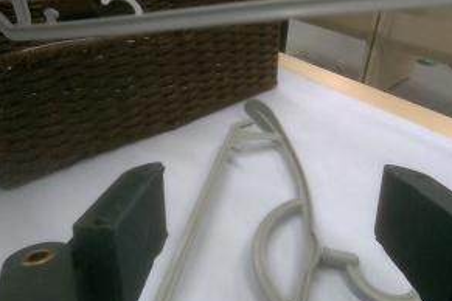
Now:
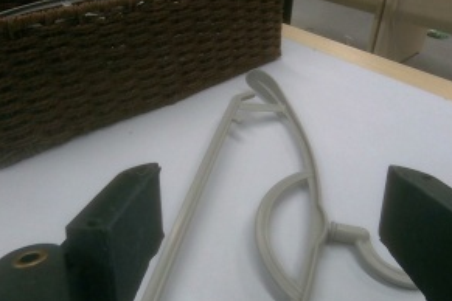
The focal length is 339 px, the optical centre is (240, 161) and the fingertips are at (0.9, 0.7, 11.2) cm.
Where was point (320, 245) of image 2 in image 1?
[313, 269]
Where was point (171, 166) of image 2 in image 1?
[174, 190]
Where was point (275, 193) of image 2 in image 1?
[271, 218]
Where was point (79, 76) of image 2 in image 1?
[88, 104]
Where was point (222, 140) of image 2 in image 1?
[222, 166]
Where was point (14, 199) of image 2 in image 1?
[22, 219]
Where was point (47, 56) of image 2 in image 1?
[60, 86]
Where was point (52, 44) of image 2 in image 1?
[65, 75]
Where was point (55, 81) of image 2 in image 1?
[65, 108]
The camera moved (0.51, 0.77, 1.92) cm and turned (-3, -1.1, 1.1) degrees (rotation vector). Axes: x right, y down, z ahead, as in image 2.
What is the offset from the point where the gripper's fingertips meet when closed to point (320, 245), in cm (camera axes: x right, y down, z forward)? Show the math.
Same point in image 1: (313, 269)
Lens distortion: small
Without the rotation = (313, 269) rotated by (3, 1.1, -1.1) degrees = (321, 249)
Parallax in y = 249 - 245 = 4 px, too small to triangulate
Depth by eye ≈ 23.1 cm
Right of the camera = (x - centre x) · depth / focal length = (320 - 240) · 23.1 / 339 = 5.5 cm
Down from the camera = (y - centre y) · depth / focal length = (245 - 161) · 23.1 / 339 = 5.7 cm
From the fingertips = (right, down, depth) - fingertips = (5.5, 5.7, 23.1) - (0.9, 0.7, 11.2) = (4.6, 5.0, 11.9) cm
Between the fingers? no
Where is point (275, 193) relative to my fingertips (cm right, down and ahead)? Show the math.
Same point in image 1: (271, 218)
Lens distortion: small
Without the rotation = (271, 218) rotated by (3, 1.1, -1.1) degrees = (278, 199)
Parallax in y = 199 - 193 = 6 px, too small to triangulate
Depth by eye ≈ 26.7 cm
Right of the camera = (x - centre x) · depth / focal length = (275 - 240) · 26.7 / 339 = 2.8 cm
Down from the camera = (y - centre y) · depth / focal length = (193 - 161) · 26.7 / 339 = 2.5 cm
From the fingertips = (right, down, depth) - fingertips = (2.8, 2.5, 26.7) - (0.9, 0.7, 11.2) = (1.9, 1.8, 15.5) cm
Between the fingers? no
